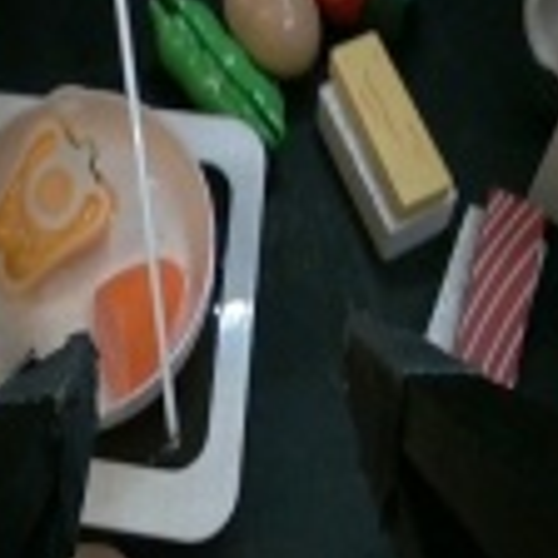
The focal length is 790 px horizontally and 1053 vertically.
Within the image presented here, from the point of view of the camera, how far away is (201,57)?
1.373 ft

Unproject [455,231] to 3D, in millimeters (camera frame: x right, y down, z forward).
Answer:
(86, -18, 403)

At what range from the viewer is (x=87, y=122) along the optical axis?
0.348 meters

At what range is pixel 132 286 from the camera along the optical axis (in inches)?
12.56

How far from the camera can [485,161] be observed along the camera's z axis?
16.62 inches

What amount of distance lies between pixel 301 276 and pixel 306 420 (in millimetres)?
58

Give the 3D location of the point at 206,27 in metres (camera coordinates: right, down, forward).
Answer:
(-0.040, -0.103, 0.425)

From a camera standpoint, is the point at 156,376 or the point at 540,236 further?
the point at 540,236

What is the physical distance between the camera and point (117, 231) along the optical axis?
33.8 centimetres

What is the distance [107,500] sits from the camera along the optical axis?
305mm

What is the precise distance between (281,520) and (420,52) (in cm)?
22.3

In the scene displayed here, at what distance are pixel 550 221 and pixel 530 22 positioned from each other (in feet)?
0.306

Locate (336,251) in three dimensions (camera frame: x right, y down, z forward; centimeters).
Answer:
(2.7, -1.0, 39.7)

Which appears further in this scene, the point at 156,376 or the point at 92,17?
the point at 92,17

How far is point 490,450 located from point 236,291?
0.254 meters

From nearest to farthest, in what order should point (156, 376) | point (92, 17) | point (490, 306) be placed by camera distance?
point (156, 376)
point (490, 306)
point (92, 17)

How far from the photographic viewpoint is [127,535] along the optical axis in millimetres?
329

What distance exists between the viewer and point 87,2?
1.535 feet

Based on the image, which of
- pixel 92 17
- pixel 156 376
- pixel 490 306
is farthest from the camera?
pixel 92 17

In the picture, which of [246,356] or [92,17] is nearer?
[246,356]

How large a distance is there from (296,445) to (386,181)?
0.341ft

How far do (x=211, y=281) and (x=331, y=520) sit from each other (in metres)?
0.093

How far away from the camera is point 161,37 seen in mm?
424
